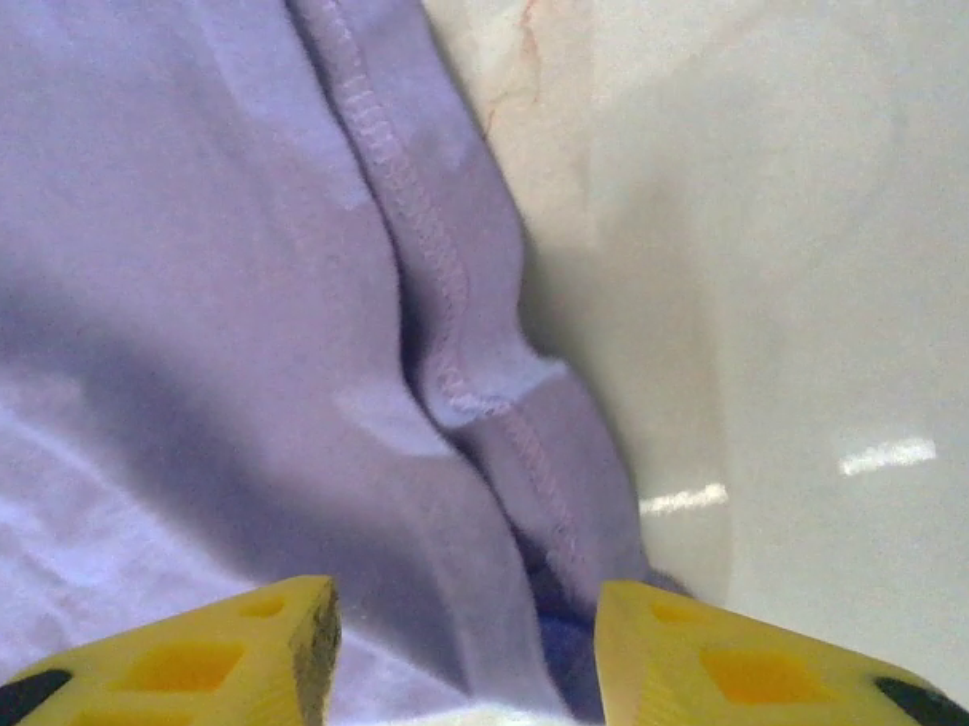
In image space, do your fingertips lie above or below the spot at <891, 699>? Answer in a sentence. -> In the photo, the fingertips are above the spot at <891, 699>.
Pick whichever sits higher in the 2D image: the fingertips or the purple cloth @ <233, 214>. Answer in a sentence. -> The purple cloth @ <233, 214> is higher in the 2D image.
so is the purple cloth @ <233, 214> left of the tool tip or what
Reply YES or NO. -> YES
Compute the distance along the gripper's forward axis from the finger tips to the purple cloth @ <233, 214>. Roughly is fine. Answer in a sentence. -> Depth-wise, along the approach, the purple cloth @ <233, 214> lies in front of the fingers by 3in.
